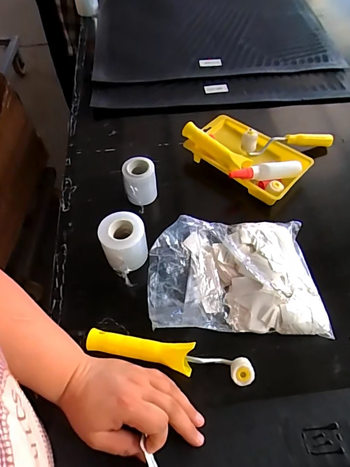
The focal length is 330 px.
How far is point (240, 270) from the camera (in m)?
0.42
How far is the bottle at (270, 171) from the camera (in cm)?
55.3
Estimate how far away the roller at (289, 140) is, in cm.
60.6
